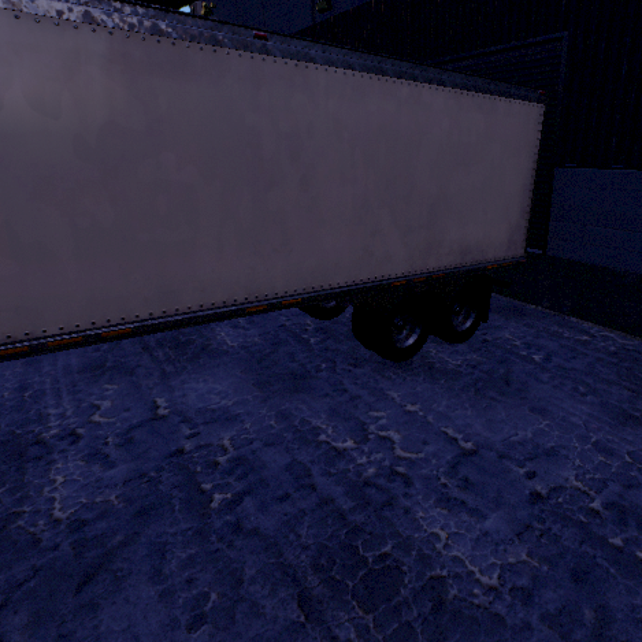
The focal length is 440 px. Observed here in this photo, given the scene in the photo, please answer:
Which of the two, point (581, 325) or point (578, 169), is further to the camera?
point (581, 325)

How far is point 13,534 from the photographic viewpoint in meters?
3.92

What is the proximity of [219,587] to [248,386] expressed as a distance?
2.83 meters

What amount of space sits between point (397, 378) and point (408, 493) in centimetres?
215

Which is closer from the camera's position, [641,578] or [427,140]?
[641,578]

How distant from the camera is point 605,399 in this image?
5.52 metres

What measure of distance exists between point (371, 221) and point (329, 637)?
407cm

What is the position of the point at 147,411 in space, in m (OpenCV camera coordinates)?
(-2.06, 1.04, 5.53)

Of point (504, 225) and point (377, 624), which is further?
point (504, 225)

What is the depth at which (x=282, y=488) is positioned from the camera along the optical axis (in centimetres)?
428

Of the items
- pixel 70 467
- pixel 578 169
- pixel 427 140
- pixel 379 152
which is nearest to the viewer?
pixel 70 467

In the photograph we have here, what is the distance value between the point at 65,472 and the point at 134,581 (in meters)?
1.62

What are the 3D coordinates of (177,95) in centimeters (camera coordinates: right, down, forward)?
(-127, -202, 380)

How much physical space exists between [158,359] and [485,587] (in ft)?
17.2

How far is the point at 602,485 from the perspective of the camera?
4.16m

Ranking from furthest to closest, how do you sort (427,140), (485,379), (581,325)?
(581,325) > (485,379) > (427,140)

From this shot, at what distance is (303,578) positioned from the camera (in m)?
3.43

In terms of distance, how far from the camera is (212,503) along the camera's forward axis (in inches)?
163

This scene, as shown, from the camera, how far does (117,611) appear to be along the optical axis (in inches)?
129

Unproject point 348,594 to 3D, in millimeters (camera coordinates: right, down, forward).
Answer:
(210, 1913, 3300)

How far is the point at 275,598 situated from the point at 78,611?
1322 millimetres

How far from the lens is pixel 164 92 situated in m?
3.75

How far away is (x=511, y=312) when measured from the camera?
27.7 feet
